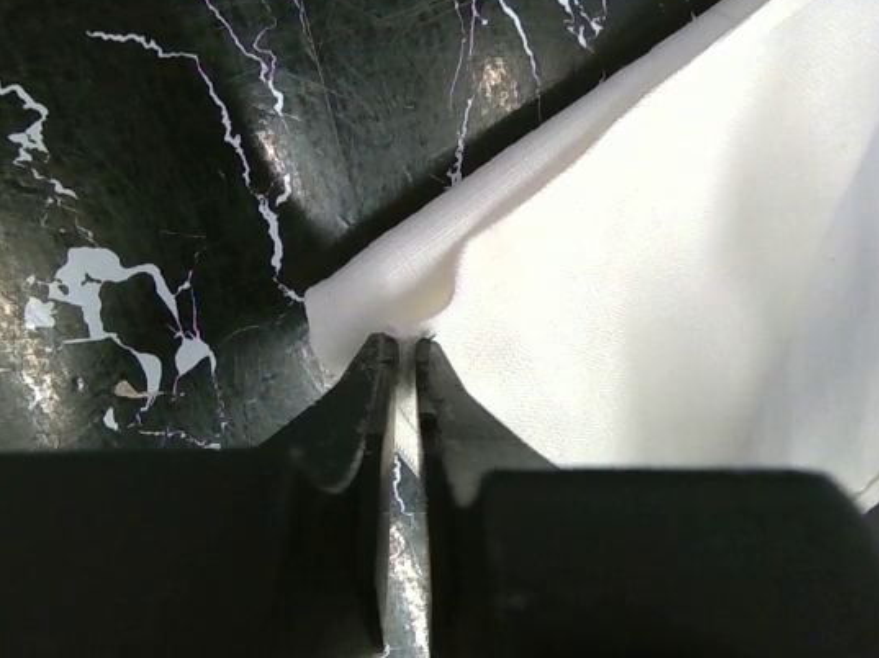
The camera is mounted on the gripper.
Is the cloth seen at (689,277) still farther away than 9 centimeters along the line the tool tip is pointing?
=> no
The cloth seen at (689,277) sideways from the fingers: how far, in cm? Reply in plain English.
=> Estimate: 8.6 centimeters to the right.
